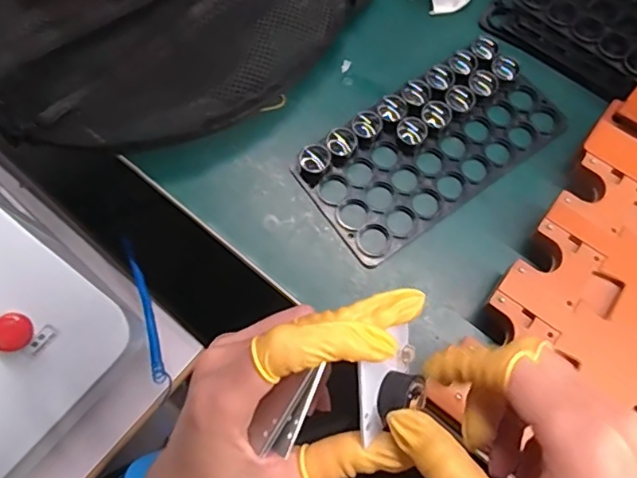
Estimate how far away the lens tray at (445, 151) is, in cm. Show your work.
Edge pixels: (317, 208), (519, 64)
Actual span ~ 18.5 cm
Span in the image = sqrt((519 - 317)**2 + (208 - 64)**2) = 248 px
Focal length ~ 550 px
Distance = focal length * actual span / span in the image = 550 * 18.5 / 248 = 41.0 cm
